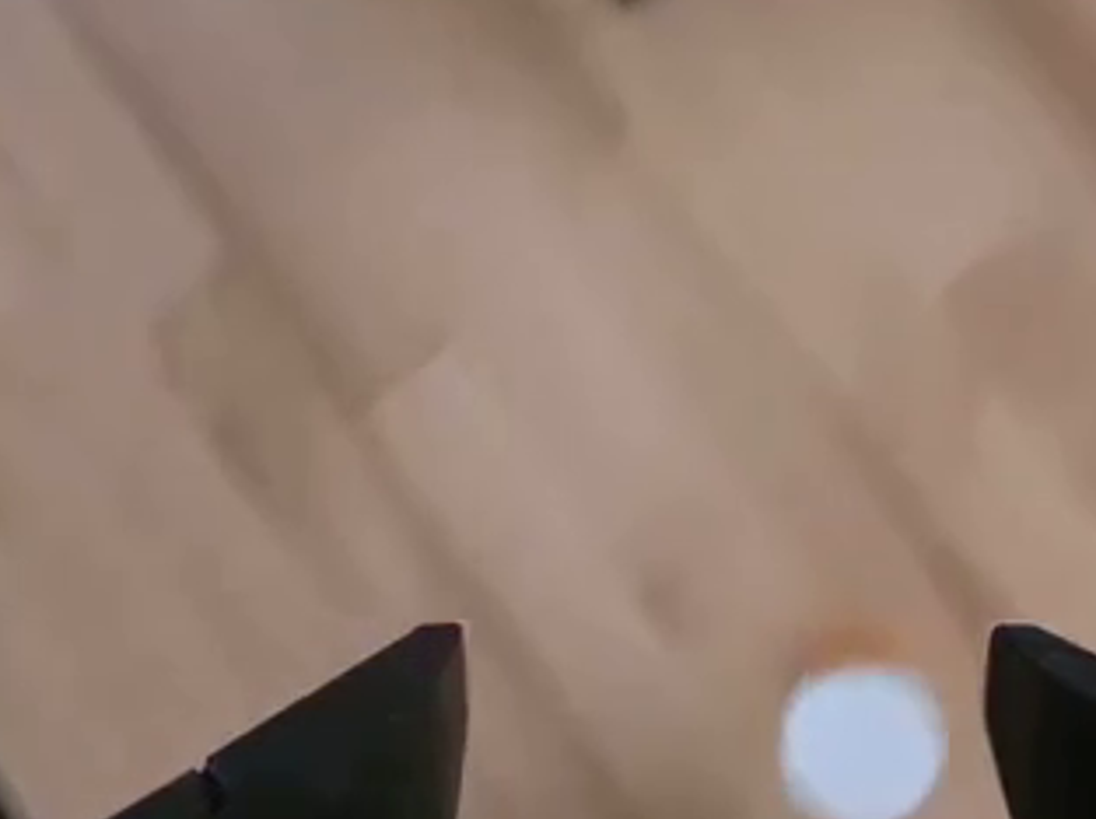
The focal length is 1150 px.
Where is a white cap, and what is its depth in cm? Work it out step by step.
Location: (863, 722)
Endpoints: (782, 747), (943, 747)
Size in pixels = 943 - 782 = 161 px
Real size ~ 4.4 cm
Distance = focal length * real size / size in pixels = 1150 * 4.4 / 161 = 31.4 cm
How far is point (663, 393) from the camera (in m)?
0.39
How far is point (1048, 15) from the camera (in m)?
0.37
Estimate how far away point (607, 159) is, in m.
0.39
